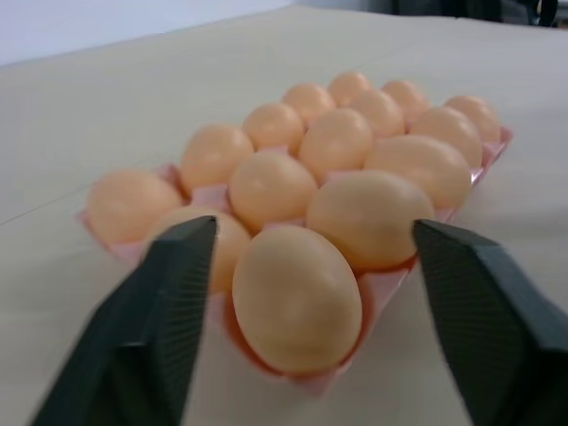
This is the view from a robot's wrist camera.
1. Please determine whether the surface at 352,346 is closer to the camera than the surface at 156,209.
Yes.
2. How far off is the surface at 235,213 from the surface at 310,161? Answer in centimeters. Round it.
5
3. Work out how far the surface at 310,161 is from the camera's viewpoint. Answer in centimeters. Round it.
19
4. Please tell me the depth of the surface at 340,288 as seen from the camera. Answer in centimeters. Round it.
11
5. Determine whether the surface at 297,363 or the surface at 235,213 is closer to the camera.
surface at 297,363
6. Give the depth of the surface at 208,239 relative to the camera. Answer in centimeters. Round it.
11
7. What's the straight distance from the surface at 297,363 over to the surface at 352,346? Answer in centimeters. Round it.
2
